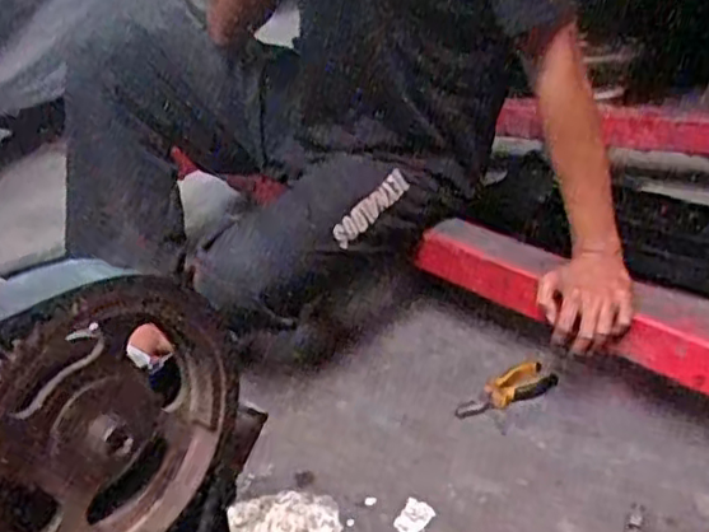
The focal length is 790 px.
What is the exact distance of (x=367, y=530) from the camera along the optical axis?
95.0 cm

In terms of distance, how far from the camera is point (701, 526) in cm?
91.8

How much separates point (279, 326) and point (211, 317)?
0.106m

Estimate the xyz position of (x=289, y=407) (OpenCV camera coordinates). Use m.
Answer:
(-0.093, 0.202, 1.125)

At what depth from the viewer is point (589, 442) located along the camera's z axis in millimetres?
1034

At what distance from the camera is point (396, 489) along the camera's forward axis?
39.50 inches

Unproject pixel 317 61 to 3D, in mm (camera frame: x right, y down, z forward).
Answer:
(-51, -280, 1080)

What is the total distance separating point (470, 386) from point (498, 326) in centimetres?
13.1

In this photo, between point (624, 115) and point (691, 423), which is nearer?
point (691, 423)

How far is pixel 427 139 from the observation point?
1.091m

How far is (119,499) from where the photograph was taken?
303mm

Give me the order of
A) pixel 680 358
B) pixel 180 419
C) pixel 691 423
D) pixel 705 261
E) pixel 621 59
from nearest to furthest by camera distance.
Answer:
pixel 180 419
pixel 680 358
pixel 691 423
pixel 705 261
pixel 621 59

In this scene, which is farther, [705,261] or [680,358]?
[705,261]

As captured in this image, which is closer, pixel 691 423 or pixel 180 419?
pixel 180 419

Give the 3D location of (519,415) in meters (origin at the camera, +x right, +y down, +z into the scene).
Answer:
(0.226, 0.204, 1.083)

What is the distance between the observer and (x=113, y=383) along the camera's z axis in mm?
293

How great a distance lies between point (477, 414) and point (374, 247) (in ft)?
0.906

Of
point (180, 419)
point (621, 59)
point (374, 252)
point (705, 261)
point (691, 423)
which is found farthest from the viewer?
point (621, 59)

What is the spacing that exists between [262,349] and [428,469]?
0.342m

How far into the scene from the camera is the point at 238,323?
1229 mm

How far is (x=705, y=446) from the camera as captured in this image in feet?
3.297

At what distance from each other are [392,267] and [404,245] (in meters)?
0.064

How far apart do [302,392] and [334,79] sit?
454mm
